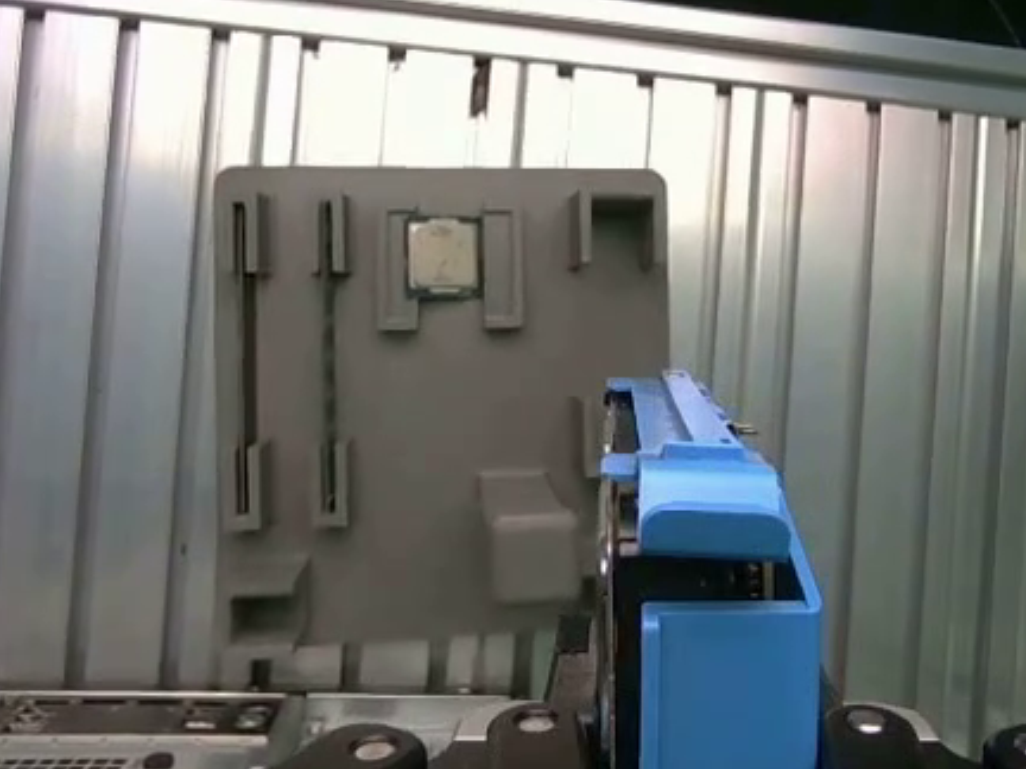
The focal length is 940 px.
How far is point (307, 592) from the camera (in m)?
0.418
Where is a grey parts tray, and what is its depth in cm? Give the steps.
Pixel: (426, 328)
Endpoints: (439, 172), (445, 634)
Span in the image = √((445 − 439)² + (634 − 172)²) = 462 px
Real span ≈ 21.5 cm
Distance = focal length × real span ÷ span in the image = 940 × 21.5 ÷ 462 = 43.7 cm
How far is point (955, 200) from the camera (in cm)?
49.2
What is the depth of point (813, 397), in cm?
47.7
